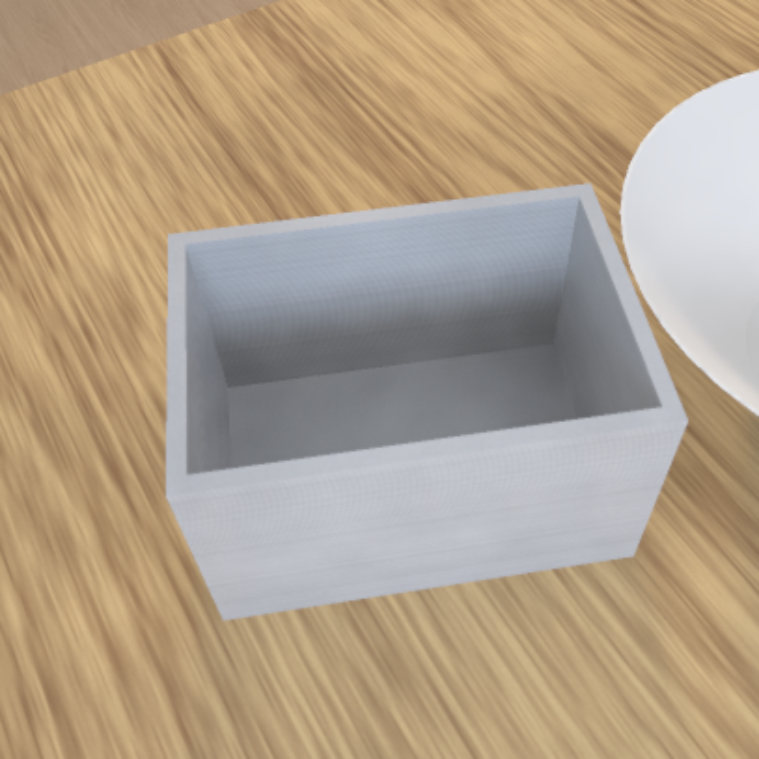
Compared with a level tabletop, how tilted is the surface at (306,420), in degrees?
0
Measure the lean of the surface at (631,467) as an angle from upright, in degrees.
0
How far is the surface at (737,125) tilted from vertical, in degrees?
40
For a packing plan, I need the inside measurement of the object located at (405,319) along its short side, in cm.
7
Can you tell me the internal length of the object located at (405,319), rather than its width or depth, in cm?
11
